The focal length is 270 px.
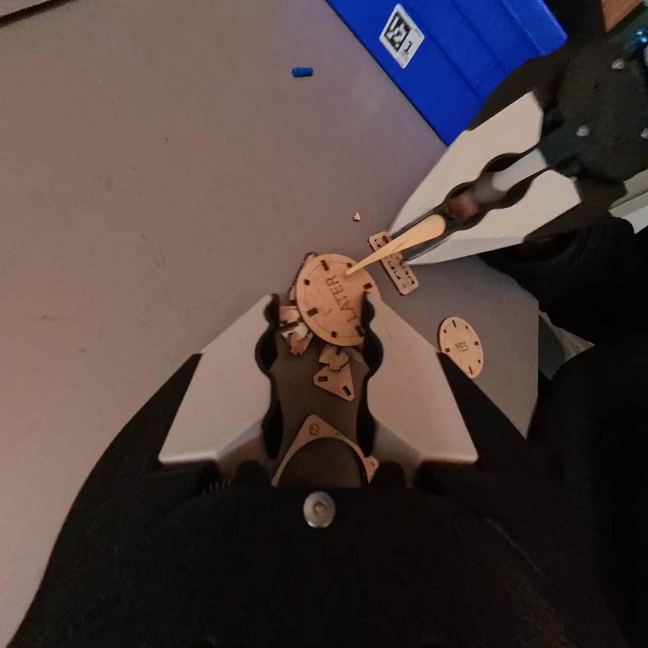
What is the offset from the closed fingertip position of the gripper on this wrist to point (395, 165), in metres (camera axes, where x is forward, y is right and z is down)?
(0.114, 0.070, -0.141)

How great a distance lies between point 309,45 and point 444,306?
0.913 ft

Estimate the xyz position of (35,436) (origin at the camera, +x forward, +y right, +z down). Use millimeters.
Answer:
(101, -108, 42)

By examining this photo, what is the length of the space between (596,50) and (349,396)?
0.748 feet

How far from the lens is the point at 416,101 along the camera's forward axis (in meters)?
0.315

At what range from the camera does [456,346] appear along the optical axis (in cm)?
22.6

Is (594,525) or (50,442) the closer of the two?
(50,442)

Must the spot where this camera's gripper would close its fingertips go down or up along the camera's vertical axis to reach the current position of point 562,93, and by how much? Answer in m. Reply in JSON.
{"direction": "up", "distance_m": 0.106}

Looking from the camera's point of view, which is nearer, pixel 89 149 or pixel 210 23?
pixel 89 149

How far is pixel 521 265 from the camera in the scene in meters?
0.288

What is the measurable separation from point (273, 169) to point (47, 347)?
0.540ft

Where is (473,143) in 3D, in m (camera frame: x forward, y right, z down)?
(0.140, 0.077, -0.093)

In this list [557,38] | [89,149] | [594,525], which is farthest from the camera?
[557,38]

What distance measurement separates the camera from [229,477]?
65 mm

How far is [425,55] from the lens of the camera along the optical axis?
0.282 meters

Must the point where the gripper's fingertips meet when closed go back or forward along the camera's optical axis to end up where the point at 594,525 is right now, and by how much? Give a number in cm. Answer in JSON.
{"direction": "forward", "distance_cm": 3.1}

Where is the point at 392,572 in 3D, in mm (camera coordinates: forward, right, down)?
(43, 11, 39)

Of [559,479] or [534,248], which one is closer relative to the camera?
[559,479]

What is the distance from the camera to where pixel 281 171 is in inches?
7.74

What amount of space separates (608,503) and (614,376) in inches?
4.14

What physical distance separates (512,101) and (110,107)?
0.714 ft

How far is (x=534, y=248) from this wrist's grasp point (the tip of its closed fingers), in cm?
25.1

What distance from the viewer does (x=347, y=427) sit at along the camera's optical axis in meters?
0.162

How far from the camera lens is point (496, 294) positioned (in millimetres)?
283

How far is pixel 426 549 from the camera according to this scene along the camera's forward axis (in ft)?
0.148

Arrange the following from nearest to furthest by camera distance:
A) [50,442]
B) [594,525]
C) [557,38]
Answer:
1. [50,442]
2. [594,525]
3. [557,38]

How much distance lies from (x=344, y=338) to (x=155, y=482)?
10.0 cm
